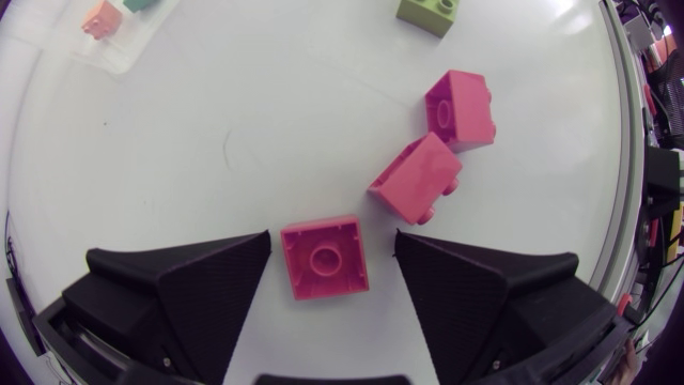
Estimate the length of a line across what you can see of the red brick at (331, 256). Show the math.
Real span ~ 3.2 cm
Edge pixels: (287, 264), (363, 252)
Apparent span = sqrt((363 - 287)**2 + (264 - 252)**2) = 77 px
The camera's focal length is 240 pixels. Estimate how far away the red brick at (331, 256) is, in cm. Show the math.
Depth = focal length * real span / apparent span = 240 * 3.2 / 77 = 10.0 cm
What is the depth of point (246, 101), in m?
0.119
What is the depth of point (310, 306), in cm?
11.3
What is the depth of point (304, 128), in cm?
11.8
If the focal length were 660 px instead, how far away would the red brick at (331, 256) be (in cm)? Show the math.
Depth = focal length * real span / apparent span = 660 * 3.2 / 77 = 27.4 cm
